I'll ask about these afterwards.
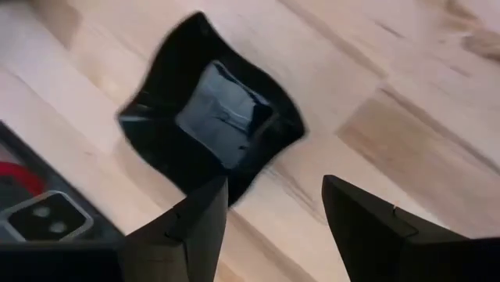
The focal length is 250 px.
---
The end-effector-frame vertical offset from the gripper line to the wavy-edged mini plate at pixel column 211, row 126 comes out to 5 mm up.
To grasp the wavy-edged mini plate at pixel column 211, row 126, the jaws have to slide left.
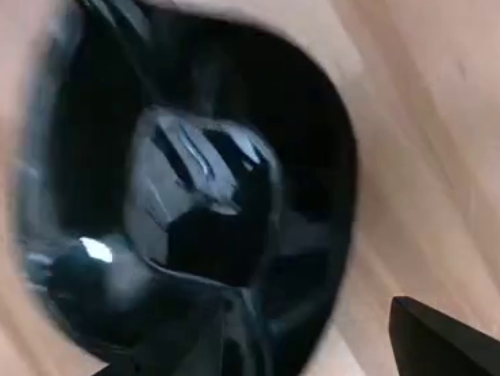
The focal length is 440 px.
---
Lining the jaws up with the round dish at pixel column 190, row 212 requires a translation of 33 mm left and 20 mm up.
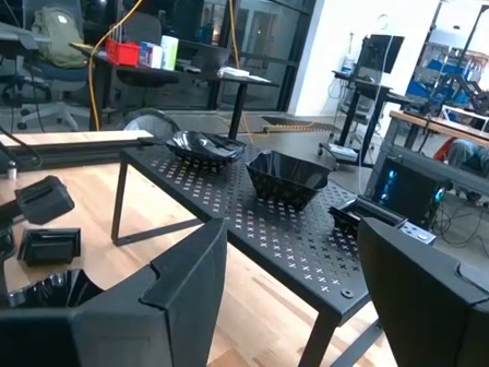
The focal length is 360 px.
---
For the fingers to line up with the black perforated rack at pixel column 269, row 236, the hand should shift 7 mm left.
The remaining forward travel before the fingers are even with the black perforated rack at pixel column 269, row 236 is 179 mm.
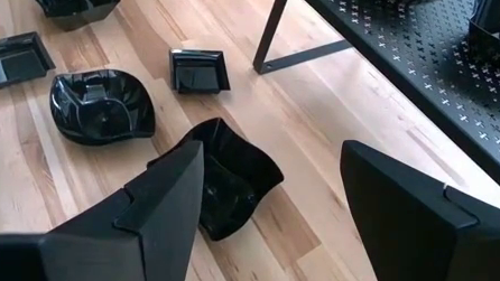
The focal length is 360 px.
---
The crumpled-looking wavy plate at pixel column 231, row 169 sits 236 mm from the gripper's fingertips.
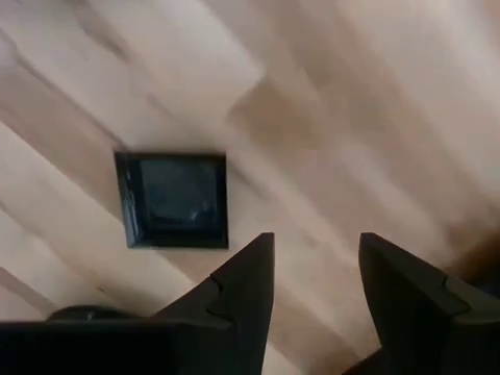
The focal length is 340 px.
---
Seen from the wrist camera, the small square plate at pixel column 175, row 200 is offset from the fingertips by 84 mm left.
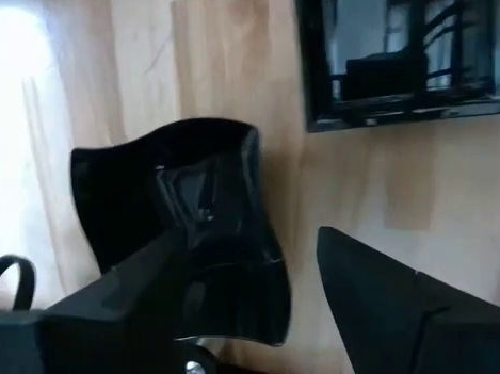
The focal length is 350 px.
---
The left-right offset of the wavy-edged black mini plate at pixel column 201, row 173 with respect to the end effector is 19 mm left.
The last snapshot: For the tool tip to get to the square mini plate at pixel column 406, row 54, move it 50 mm right, 57 mm up and 25 mm forward.
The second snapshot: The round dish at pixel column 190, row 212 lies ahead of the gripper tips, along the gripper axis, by 19 mm.
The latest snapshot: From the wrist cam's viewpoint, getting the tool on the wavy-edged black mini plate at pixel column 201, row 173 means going up.
